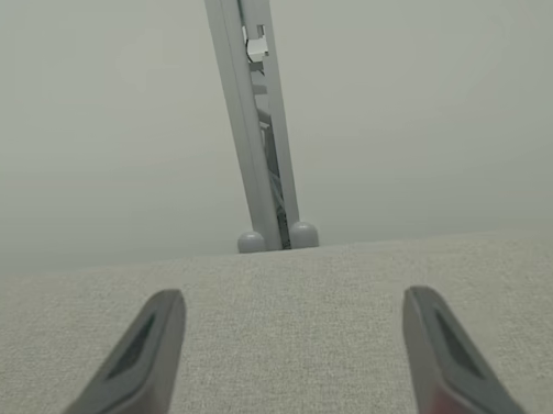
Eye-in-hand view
Does the gap between the lens and the surface at column 91, row 183 exceed 160 cm?
(A) No (B) Yes
A
What's farther from the viewpoint: the surface at column 397, row 42 or the surface at column 129, row 200?
(A) the surface at column 397, row 42 (B) the surface at column 129, row 200
B
The surface at column 262, row 230 is how far from the camera?
(A) 54.9 cm (B) 77.7 cm
B
what's the real distance the surface at column 262, row 230 to the surface at column 297, row 6
(A) 13.8 cm (B) 9.4 cm (C) 29.7 cm (D) 20.2 cm
C
So how far away from us is the surface at column 180, row 208 in this picture?
(A) 128.7 cm (B) 76.7 cm (C) 362.3 cm (D) 215.9 cm
B
